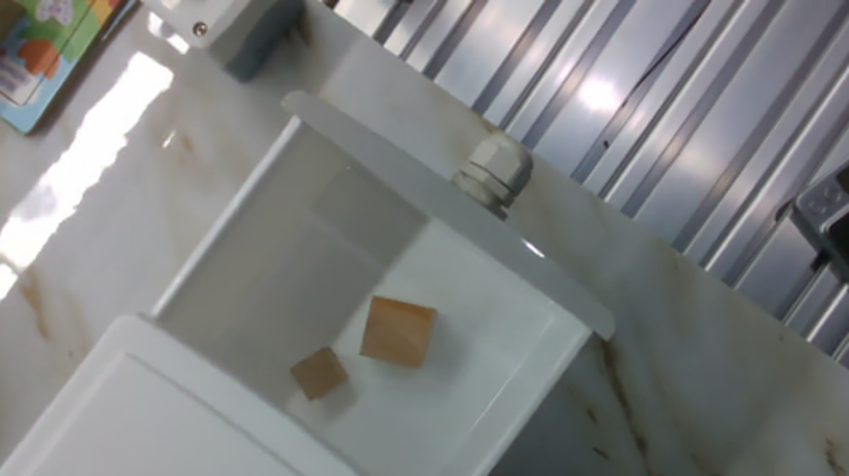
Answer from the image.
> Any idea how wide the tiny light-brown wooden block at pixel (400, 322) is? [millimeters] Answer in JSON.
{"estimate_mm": 30}
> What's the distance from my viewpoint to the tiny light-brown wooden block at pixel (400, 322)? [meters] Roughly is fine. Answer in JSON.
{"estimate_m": 0.37}
